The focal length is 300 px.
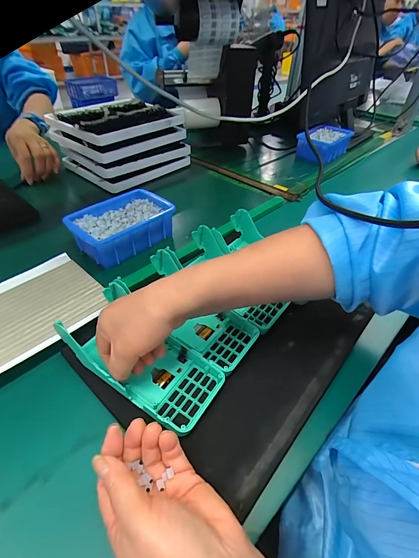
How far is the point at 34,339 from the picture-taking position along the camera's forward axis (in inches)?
13.28

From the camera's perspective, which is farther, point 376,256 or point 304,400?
point 304,400

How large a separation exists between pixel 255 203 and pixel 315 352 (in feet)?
1.089

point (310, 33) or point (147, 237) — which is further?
point (310, 33)

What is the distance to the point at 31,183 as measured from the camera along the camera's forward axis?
633 millimetres

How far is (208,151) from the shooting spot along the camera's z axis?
78.3 centimetres

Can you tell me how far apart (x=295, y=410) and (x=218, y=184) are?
0.503 m

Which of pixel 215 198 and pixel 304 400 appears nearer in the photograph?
pixel 304 400

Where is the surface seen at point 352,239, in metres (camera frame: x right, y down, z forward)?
(0.121, -0.034, 0.251)

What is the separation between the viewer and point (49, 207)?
0.570 m

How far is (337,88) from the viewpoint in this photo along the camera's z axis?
2.459 ft

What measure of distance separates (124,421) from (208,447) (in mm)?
87

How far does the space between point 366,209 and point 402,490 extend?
0.202 meters

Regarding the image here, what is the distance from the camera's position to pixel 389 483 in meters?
0.142

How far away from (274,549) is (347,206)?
337 mm

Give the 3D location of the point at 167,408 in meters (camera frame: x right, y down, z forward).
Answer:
(-0.042, 0.129, 0.294)

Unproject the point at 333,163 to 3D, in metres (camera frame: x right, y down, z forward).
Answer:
(0.311, -0.291, 0.743)

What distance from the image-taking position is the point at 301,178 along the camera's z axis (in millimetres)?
679

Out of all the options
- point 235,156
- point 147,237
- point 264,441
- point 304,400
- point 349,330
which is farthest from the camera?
point 235,156

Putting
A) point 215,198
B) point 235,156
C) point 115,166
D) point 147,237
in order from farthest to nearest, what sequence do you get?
1. point 235,156
2. point 215,198
3. point 115,166
4. point 147,237

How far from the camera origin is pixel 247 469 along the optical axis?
0.261 metres

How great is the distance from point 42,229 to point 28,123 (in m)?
0.340

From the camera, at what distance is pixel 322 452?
0.296m
